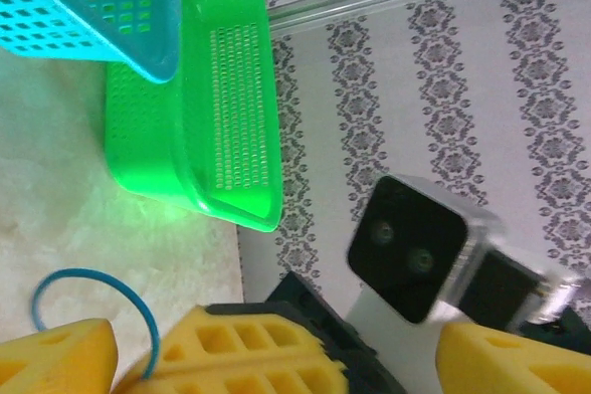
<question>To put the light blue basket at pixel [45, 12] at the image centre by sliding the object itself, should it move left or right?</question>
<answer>right</answer>
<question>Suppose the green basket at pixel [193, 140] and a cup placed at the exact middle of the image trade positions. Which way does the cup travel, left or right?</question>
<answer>left</answer>
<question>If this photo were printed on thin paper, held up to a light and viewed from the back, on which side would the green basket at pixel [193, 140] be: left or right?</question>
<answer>right</answer>
